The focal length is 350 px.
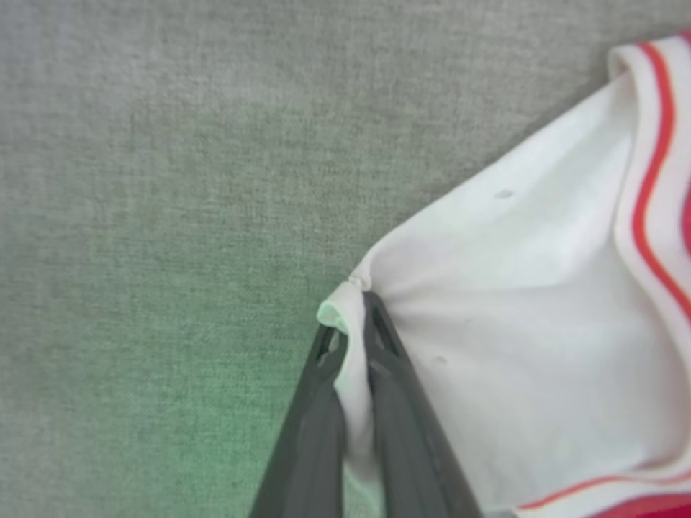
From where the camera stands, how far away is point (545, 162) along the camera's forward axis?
89mm

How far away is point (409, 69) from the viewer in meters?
0.09

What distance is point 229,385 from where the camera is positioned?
99mm

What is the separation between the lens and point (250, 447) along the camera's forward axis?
10.3 cm

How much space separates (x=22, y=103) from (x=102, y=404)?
0.08m

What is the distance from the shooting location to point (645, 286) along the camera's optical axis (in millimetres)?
91

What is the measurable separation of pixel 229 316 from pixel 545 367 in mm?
87

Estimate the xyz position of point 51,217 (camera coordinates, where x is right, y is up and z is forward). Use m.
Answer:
(-0.077, 0.011, 0.092)

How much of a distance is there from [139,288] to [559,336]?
0.12 meters

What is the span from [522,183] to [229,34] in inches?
3.31

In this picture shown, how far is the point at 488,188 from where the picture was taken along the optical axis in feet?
0.29

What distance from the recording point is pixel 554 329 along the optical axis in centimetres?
9.6

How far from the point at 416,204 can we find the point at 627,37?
77 mm

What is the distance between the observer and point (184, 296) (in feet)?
0.31

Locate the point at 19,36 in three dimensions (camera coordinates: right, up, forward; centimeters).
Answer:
(-8.5, 5.8, 8.7)

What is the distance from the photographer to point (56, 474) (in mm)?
105

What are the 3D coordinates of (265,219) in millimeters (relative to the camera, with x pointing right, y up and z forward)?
(-21, 10, 93)

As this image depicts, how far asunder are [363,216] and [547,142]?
0.05m
